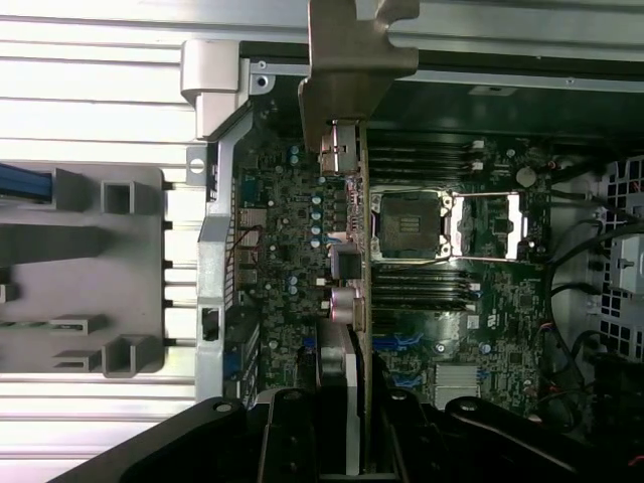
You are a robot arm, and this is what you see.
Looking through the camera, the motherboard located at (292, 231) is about 38.5 cm away.
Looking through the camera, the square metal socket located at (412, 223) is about 38.6 cm away.
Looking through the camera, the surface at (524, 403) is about 39.7 cm away.
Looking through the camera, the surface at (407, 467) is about 7.9 cm away.
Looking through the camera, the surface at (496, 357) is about 39.5 cm away.
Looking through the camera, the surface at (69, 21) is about 39.2 cm away.
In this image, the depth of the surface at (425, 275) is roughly 38.8 cm.
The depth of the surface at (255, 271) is 36.7 cm.
